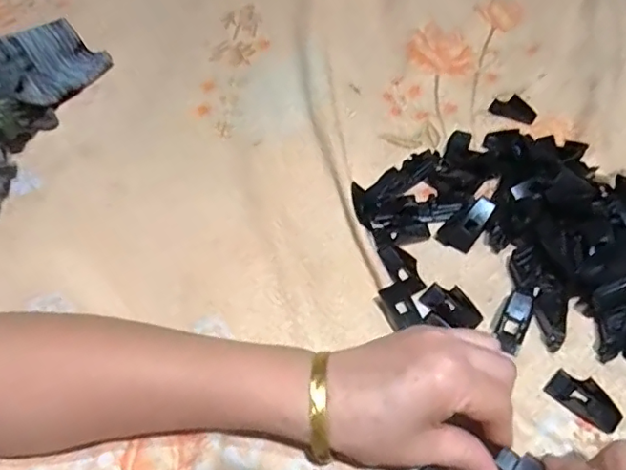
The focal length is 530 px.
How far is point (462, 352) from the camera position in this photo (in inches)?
10.30

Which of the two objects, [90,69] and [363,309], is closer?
[363,309]

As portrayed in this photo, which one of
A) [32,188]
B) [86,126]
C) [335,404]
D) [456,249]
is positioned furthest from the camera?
[86,126]

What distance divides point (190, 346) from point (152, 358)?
20 mm

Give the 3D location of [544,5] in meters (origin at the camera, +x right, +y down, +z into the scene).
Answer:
(0.268, -0.266, 0.597)

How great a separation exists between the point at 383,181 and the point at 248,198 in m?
0.108

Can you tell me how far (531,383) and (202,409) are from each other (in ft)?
0.642

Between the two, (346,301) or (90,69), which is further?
(90,69)

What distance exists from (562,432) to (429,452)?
92 mm

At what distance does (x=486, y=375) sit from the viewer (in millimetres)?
259

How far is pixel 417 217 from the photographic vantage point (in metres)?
0.400

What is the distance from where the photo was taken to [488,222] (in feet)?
1.247

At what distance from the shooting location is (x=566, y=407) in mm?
308

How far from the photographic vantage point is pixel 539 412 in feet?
1.006

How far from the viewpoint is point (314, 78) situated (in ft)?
1.666

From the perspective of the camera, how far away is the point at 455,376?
0.815ft

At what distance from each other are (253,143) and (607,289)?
299mm

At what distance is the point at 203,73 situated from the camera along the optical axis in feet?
1.798

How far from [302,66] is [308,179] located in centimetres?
14.9

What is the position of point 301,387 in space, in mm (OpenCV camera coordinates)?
(-6, 77, 268)

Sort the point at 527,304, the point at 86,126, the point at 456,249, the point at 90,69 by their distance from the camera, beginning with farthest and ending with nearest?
the point at 90,69 > the point at 86,126 > the point at 456,249 > the point at 527,304

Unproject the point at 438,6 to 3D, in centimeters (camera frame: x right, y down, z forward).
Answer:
(14.1, -25.7, 58.8)

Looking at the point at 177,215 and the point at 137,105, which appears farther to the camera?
the point at 137,105
